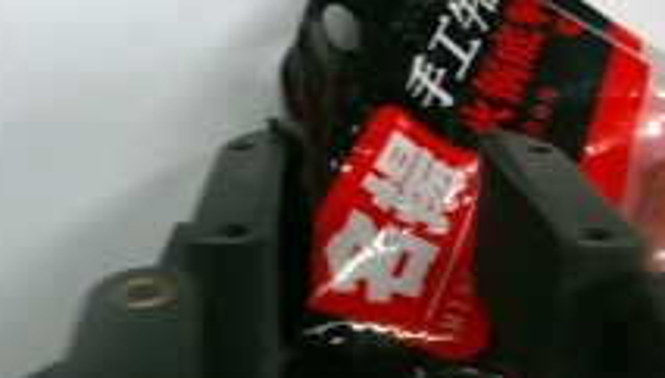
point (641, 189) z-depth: 12.4 cm
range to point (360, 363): 9.4 cm
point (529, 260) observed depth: 8.0 cm
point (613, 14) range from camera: 17.0 cm
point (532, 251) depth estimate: 8.0 cm
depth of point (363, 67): 12.1 cm
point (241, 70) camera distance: 12.9 cm
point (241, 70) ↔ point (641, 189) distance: 7.7 cm
